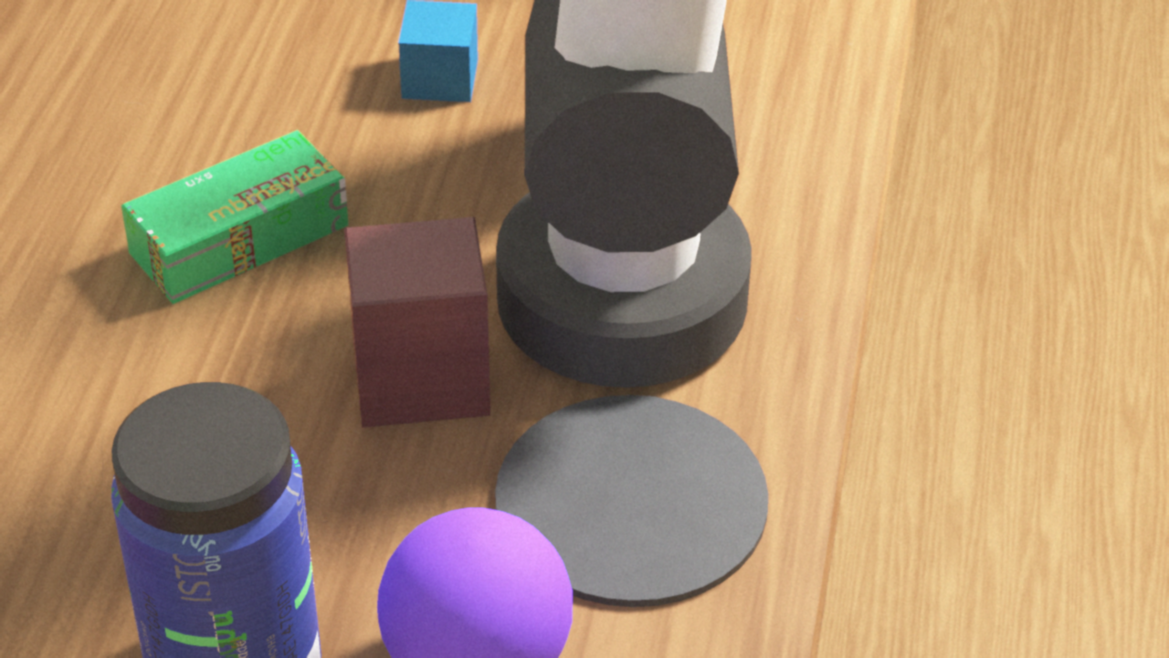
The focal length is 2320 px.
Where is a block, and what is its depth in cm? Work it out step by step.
Position in the image: (418, 321)
Endpoints: (412, 222), (429, 420)
Apparent size = √((429 - 412)² + (420 - 222)²) = 199 px
Physical size ≈ 7.8 cm
Distance from the camera = focal length × physical size / apparent size = 2320 × 7.8 / 199 = 90.9 cm
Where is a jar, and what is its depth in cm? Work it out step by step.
Position in the image: (214, 526)
Endpoints: (119, 535), (305, 514)
Apparent size = √((305 - 119)² + (535 - 514)²) = 187 px
Physical size ≈ 5.9 cm
Distance from the camera = focal length × physical size / apparent size = 2320 × 5.9 / 187 = 73.2 cm
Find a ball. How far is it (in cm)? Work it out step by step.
Position in the image: (475, 590)
Endpoints: (380, 583), (569, 583)
Apparent size = 569 - 380 = 189 px
Physical size ≈ 6.3 cm
Distance from the camera = focal length × physical size / apparent size = 2320 × 6.3 / 189 = 77.3 cm
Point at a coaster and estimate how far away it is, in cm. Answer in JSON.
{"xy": [637, 497], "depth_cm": 86.7}
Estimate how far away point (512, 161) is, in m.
1.01
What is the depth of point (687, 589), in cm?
83.6
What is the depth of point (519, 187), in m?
1.00
